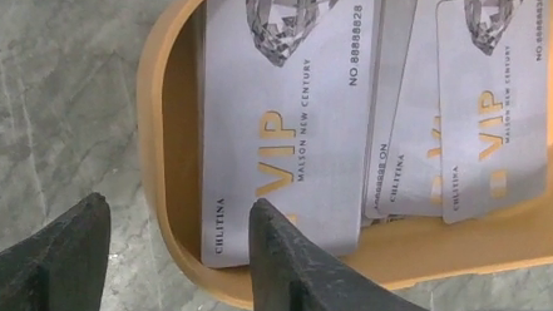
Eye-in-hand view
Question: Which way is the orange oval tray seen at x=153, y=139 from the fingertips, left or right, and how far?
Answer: Left by 6mm.

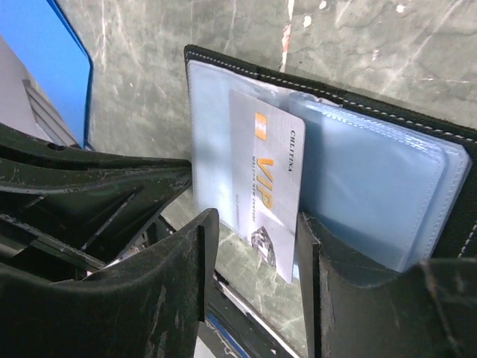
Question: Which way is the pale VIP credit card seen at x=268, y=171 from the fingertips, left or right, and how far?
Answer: Right by 5mm.

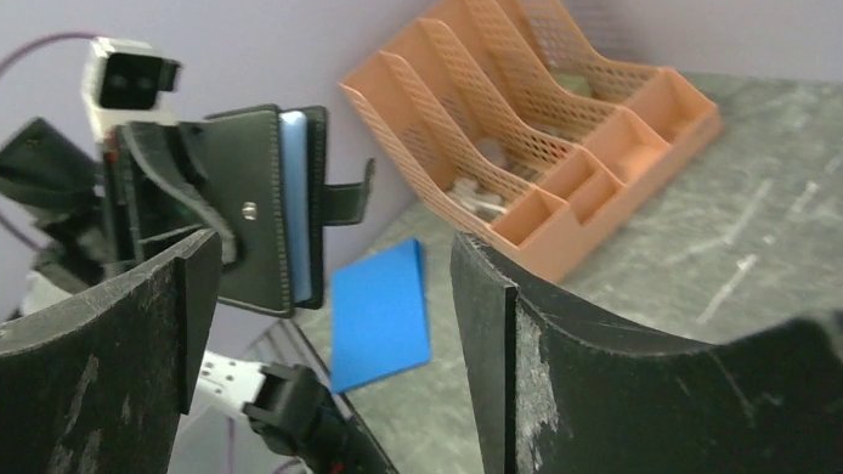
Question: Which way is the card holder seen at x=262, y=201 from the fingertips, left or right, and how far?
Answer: Left by 41mm.

